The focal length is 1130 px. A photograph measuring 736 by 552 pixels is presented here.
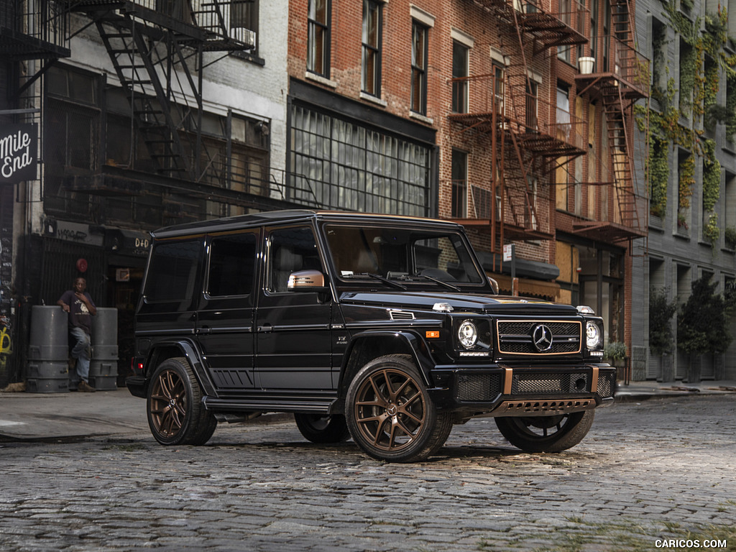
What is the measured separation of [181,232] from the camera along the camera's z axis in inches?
429

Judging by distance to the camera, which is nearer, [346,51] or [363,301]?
[363,301]

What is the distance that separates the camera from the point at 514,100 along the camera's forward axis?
31578 millimetres

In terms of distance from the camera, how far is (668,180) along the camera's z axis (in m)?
39.9

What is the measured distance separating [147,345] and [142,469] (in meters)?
2.79

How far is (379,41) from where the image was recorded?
2636 centimetres

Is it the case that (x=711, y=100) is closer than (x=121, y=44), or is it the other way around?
(x=121, y=44)

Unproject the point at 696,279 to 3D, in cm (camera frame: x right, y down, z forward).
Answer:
(1179, 14, 4075)

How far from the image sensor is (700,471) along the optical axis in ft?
29.0

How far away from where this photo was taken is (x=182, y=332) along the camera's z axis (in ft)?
35.0

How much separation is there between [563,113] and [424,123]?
25.8 feet

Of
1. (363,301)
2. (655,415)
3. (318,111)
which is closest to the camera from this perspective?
(363,301)

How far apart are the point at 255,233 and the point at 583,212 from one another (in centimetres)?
2646

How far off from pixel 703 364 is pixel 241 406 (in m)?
35.1

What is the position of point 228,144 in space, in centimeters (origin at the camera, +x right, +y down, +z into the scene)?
(-263, -248, 2136)

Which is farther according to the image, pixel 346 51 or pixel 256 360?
pixel 346 51

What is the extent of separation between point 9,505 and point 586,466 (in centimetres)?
448

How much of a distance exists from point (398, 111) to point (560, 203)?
867 centimetres

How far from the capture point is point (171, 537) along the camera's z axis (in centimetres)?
564

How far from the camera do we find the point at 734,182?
45.9 m

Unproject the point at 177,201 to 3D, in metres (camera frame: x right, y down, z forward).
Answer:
(-3.26, -1.28, 19.45)

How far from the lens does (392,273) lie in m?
9.80

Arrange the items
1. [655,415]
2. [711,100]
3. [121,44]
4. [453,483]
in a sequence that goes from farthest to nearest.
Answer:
[711,100], [121,44], [655,415], [453,483]
